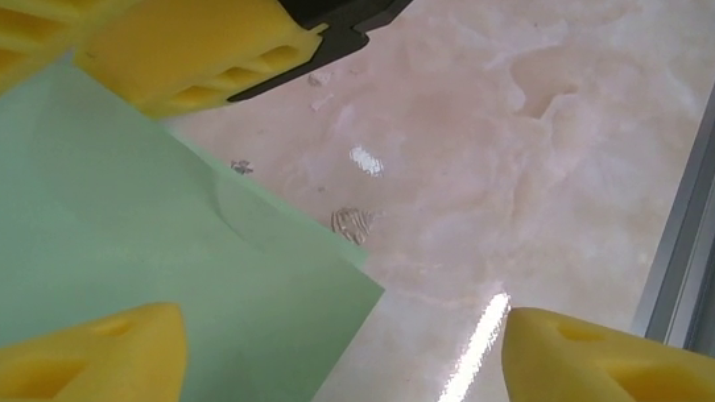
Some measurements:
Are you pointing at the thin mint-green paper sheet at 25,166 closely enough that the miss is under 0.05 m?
No.
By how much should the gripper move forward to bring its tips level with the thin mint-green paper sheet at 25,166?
42 mm.
